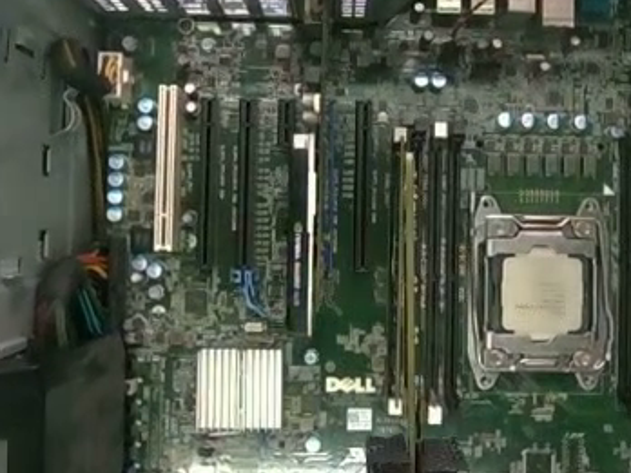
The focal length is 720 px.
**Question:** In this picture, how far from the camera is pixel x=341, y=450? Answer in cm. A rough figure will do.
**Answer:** 39 cm.

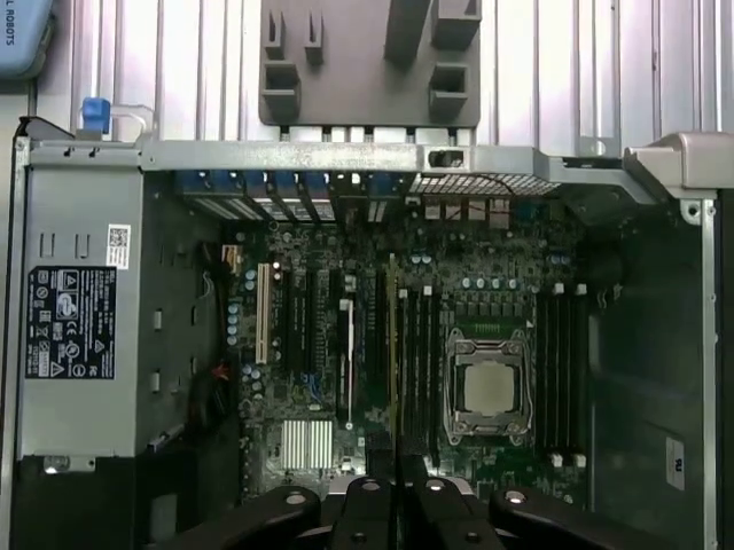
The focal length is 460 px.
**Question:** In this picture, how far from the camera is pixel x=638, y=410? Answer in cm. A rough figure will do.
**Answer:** 33 cm.

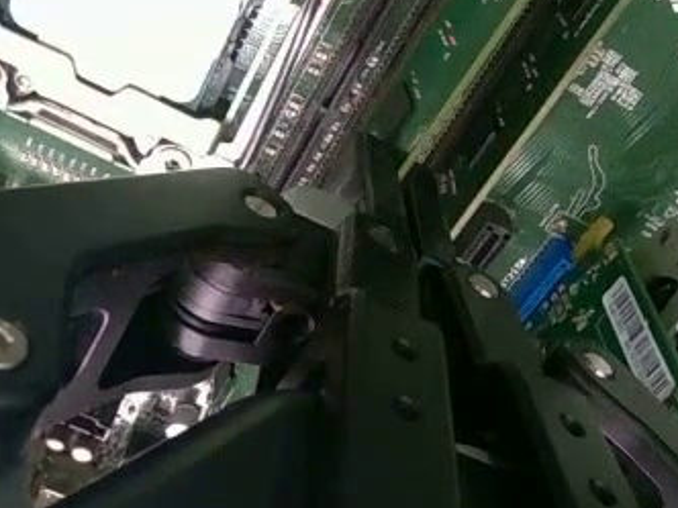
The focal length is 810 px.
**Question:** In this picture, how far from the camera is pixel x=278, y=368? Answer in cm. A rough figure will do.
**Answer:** 11 cm.

